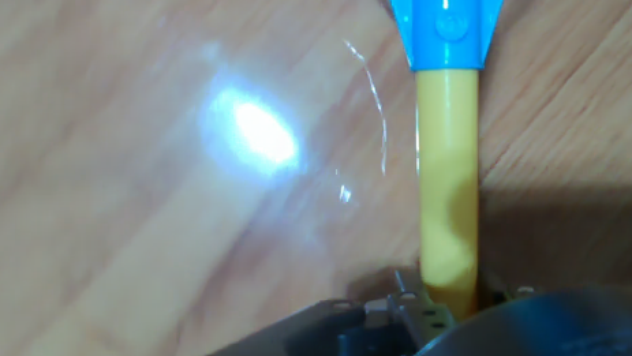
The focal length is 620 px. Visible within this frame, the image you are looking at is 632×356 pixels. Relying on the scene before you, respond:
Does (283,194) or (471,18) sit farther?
(283,194)

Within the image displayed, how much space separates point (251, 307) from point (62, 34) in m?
0.15

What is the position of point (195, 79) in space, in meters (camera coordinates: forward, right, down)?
(0.290, -0.056, -0.046)

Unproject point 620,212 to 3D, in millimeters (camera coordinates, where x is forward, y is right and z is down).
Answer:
(280, 140, 16)

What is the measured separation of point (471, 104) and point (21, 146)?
0.720 ft

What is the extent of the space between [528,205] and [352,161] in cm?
8.4

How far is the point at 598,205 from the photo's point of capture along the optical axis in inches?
11.04

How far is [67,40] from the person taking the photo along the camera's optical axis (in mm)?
294

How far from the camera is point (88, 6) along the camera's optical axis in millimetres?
293

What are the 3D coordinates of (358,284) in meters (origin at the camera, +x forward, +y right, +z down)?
(0.288, 0.020, 0.049)

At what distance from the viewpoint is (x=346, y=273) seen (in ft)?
0.95

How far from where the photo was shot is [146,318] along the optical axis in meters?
0.29

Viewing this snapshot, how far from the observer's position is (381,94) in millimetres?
285

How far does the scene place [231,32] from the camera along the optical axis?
11.37 inches

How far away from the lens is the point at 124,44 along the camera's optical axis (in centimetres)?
29.2

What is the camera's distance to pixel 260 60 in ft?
0.95

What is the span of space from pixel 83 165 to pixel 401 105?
15.1 cm

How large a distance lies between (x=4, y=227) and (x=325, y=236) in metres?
0.15

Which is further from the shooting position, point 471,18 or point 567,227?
point 567,227

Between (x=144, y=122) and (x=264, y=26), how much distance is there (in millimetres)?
72
